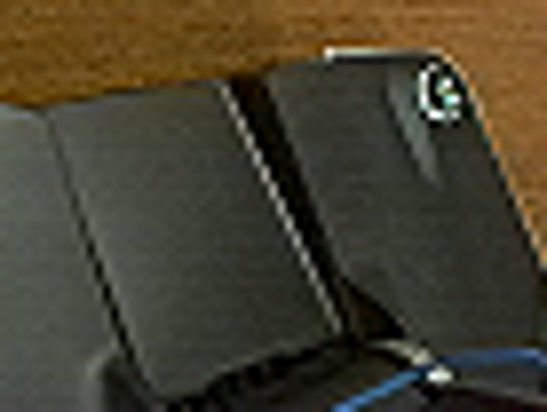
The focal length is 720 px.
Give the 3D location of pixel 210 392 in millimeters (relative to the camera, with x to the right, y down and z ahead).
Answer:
(-46, 134, 512)

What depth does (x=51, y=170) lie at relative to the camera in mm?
500

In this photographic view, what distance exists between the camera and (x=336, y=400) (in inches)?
17.59

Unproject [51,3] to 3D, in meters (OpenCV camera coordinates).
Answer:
(-0.216, -0.197, 0.695)

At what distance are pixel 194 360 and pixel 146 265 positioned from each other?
0.263 ft

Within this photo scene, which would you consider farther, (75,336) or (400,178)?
(400,178)

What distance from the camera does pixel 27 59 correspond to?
657mm

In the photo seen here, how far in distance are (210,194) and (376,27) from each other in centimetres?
33.6

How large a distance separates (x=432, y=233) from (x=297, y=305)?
0.148m

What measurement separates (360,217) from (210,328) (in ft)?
0.540

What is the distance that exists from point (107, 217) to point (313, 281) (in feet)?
0.586

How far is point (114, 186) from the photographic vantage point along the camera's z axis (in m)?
0.563

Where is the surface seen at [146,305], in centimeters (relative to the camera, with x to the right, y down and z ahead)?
(-9.4, 7.4, 52.9)

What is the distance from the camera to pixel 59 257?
1.578 ft

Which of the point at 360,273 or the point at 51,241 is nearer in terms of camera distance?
the point at 51,241

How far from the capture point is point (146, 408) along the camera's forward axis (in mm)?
440

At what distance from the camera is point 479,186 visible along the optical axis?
0.706 metres

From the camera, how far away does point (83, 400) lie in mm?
455

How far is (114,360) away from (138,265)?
3.57 inches

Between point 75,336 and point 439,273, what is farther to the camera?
point 439,273

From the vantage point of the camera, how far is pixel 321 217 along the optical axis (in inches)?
23.52
